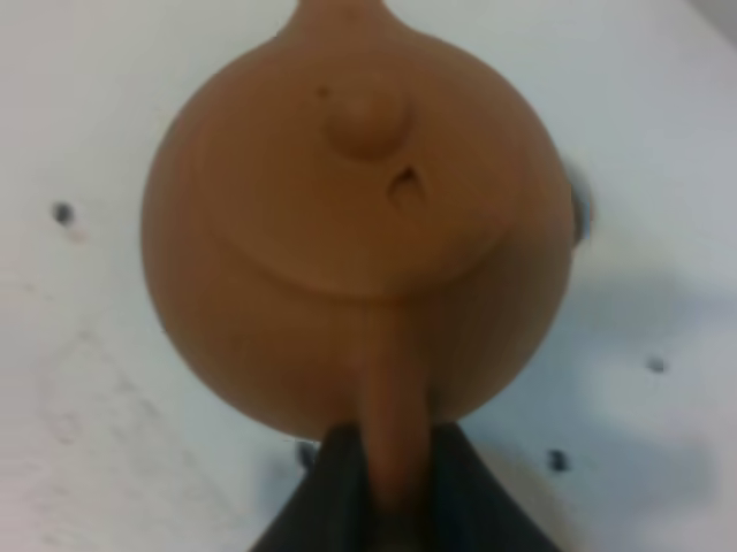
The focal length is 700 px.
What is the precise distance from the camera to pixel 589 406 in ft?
1.042

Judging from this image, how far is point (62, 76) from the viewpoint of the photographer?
1.040 ft

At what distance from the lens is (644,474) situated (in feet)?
1.024

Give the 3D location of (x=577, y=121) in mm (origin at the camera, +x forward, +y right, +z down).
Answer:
(368, 107, -81)

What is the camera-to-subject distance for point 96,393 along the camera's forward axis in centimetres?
28.0

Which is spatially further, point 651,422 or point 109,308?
point 651,422

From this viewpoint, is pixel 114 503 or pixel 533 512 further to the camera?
pixel 533 512

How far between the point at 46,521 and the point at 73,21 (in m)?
0.218

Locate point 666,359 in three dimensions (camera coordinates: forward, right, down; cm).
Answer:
(33.3, 13.8, 3.9)

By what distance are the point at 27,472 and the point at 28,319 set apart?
0.195 feet

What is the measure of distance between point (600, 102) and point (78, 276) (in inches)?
10.69

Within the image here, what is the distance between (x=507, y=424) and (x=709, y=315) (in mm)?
121

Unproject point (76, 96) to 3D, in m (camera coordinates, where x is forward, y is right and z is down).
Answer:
(0.315, -0.131, -0.081)

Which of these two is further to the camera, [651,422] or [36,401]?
[651,422]

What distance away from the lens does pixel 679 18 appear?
15.94 inches

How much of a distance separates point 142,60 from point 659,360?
0.278 m

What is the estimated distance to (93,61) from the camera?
1.056 feet

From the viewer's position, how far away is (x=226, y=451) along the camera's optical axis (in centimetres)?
28.2

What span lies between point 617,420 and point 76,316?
23.7 centimetres

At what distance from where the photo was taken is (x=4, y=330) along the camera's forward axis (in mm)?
280

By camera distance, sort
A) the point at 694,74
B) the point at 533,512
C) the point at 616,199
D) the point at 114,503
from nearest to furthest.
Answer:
the point at 114,503
the point at 533,512
the point at 616,199
the point at 694,74

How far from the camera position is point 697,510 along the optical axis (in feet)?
1.021

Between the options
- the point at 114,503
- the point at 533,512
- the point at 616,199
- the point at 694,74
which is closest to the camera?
the point at 114,503
